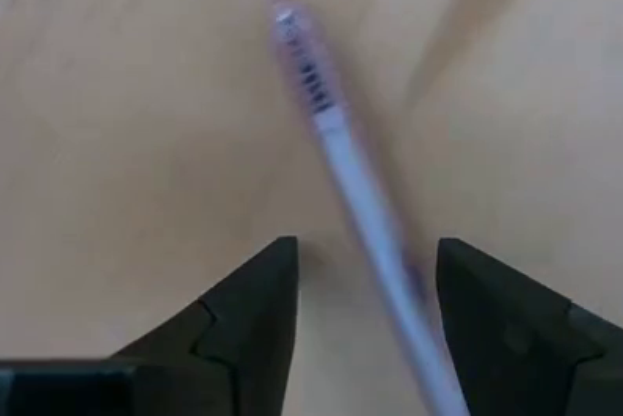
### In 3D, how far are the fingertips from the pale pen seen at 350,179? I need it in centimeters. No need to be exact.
It's 2 cm.

